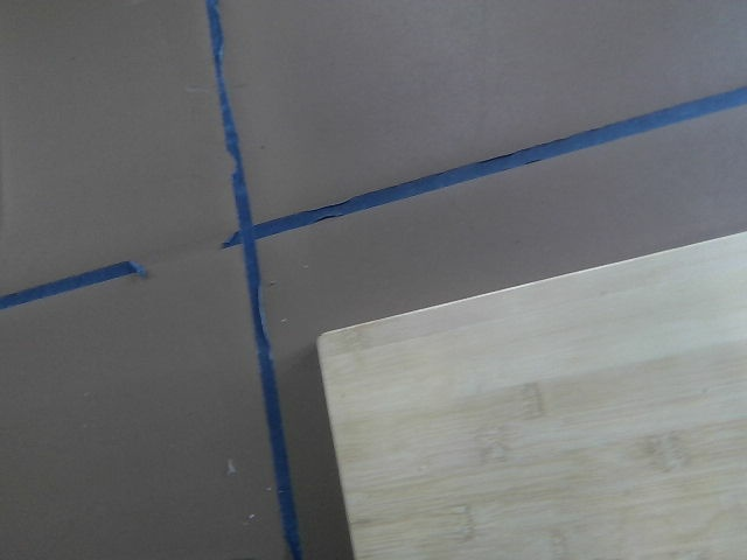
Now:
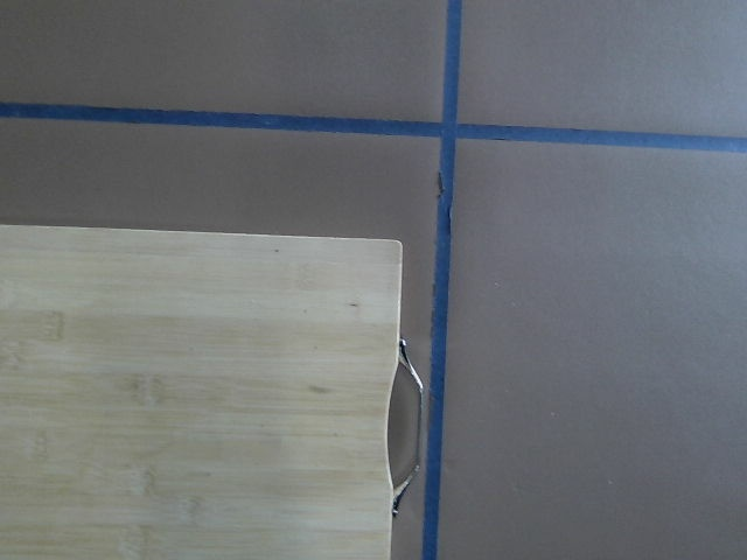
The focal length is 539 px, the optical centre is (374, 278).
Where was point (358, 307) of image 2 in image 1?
out of view
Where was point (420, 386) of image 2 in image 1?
out of view
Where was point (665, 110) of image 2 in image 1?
out of view
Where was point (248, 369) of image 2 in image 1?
out of view
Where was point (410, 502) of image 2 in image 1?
out of view
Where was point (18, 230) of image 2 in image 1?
[459, 305]
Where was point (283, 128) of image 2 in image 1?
[708, 113]
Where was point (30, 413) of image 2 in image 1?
[537, 509]
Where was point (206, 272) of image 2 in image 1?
[688, 295]
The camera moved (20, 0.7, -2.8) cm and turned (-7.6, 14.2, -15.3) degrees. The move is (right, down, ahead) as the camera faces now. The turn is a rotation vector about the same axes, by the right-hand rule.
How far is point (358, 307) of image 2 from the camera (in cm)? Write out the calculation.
Match in image 1: out of view, so can't triangulate
Depth ~ 35.7 cm
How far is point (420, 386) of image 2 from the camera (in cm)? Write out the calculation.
Match in image 1: out of view, so can't triangulate
Depth ~ 36.8 cm
